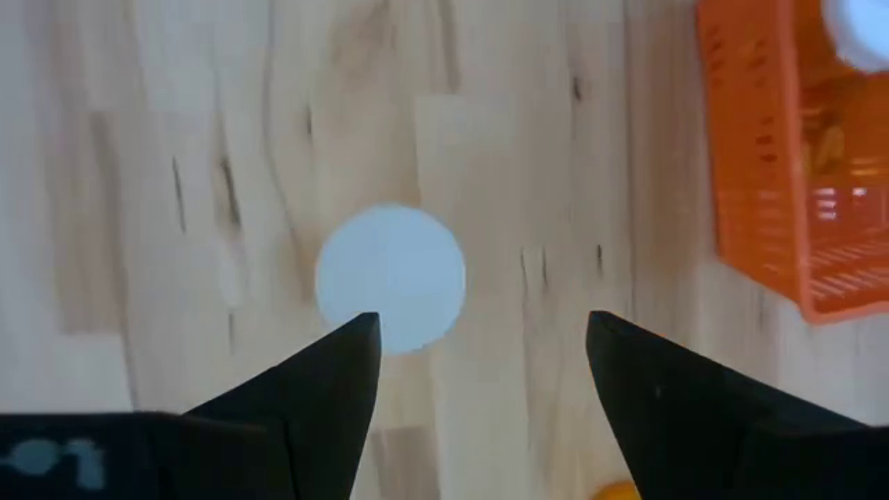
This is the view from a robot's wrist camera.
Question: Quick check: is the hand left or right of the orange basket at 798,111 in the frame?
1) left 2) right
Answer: 1

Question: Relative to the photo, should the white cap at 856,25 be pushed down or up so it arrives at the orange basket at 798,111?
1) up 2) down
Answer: 2

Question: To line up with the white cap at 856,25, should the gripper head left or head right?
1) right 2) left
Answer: 1

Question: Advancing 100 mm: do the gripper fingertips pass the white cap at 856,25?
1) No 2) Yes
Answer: 2

